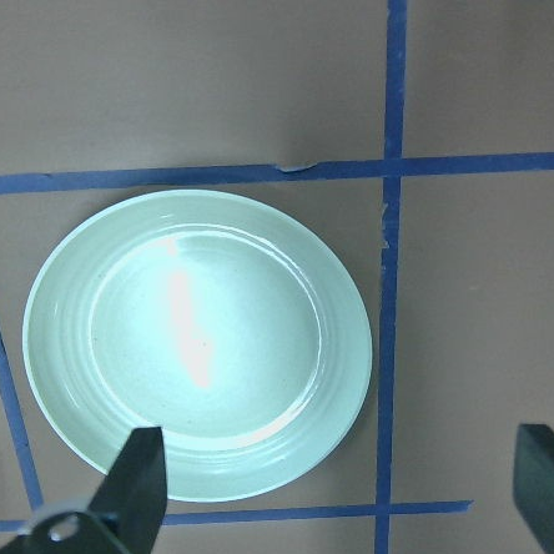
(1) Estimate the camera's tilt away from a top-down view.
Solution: 20 deg.
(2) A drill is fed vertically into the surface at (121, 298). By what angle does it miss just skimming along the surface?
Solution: 88 deg.
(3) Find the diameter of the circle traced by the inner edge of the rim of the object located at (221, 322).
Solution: 188 mm.
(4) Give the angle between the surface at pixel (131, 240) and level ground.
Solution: 23 deg.
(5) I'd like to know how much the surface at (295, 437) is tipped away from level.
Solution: 30 deg.
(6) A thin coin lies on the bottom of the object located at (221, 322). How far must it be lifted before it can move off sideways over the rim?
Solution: 20 mm.
